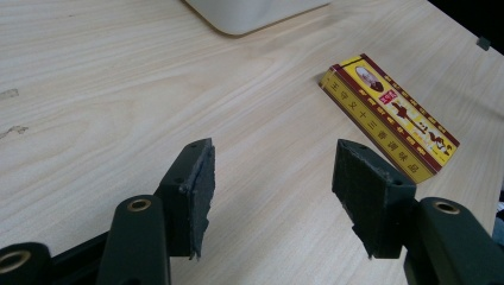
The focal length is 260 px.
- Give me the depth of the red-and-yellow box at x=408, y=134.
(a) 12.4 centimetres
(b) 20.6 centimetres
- b
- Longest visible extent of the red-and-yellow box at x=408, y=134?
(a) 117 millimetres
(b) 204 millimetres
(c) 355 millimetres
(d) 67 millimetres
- a
